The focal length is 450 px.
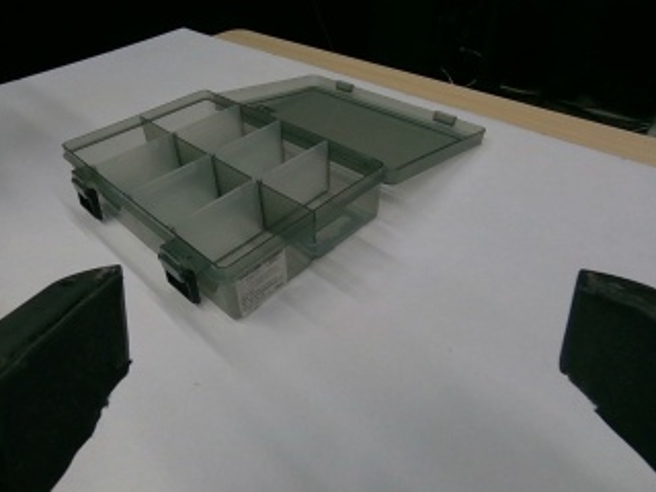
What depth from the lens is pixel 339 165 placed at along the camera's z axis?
0.309m

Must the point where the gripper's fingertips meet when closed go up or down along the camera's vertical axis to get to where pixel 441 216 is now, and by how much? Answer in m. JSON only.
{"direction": "up", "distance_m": 0.027}

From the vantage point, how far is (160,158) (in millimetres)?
322

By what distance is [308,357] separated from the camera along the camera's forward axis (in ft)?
0.737

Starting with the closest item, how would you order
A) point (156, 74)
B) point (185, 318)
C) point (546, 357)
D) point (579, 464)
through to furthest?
point (579, 464)
point (546, 357)
point (185, 318)
point (156, 74)

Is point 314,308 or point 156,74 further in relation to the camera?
point 156,74

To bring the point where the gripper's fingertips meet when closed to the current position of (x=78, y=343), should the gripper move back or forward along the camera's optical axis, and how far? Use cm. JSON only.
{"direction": "back", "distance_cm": 4.4}

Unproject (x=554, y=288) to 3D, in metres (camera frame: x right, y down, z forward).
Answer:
(0.126, 0.023, 0.257)

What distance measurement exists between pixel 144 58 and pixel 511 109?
45.7cm

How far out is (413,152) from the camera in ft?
1.187

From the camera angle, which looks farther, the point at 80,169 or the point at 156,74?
the point at 156,74

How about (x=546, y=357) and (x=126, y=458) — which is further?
(x=546, y=357)

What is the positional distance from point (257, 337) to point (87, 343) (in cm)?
16.7

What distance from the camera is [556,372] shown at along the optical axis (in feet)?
0.711

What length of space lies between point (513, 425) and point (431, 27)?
1537mm

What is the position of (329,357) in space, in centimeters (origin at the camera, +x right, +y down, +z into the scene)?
(0.0, 5.6, 22.5)

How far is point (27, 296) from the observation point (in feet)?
0.839

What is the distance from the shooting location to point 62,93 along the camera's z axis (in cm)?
49.9

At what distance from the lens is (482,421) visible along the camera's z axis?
19.9cm

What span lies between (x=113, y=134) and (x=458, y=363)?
0.962 feet

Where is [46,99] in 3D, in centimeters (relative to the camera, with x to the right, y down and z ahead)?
(-32.3, -16.8, 48.7)

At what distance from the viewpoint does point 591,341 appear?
85mm

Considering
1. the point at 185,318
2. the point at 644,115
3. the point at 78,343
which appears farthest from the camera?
the point at 644,115

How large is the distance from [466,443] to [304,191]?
183 mm

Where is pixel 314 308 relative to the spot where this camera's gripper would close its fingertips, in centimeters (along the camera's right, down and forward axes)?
(-0.9, 2.8, 13.6)

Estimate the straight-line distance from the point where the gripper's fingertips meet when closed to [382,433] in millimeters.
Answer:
114

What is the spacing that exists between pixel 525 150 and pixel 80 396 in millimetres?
373
